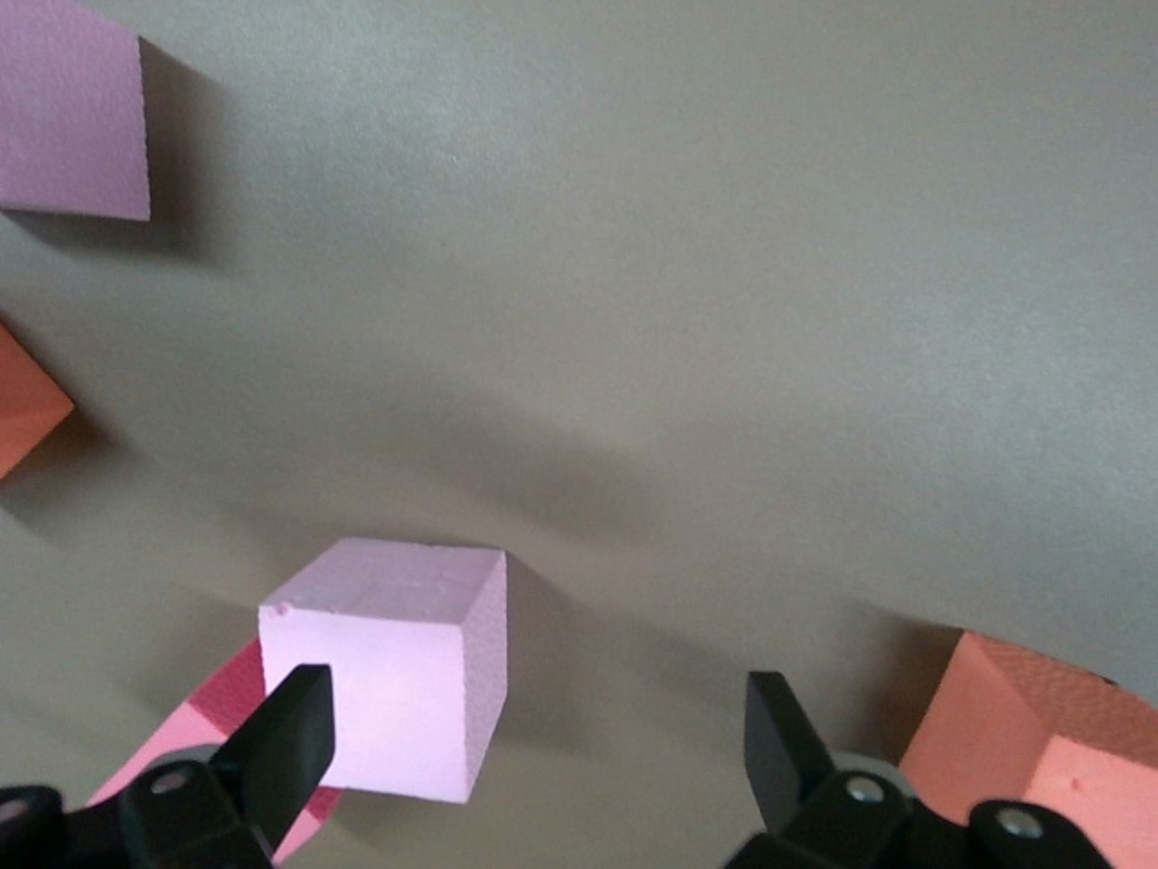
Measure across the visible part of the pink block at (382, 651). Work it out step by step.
Real size ≈ 8.0 cm
Edges: (371, 789), (391, 544)
Size in the image = √((391 − 371)² + (789 − 544)²) = 246 px
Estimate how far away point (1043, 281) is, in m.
0.217
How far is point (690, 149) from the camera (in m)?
0.221
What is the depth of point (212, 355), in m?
0.255
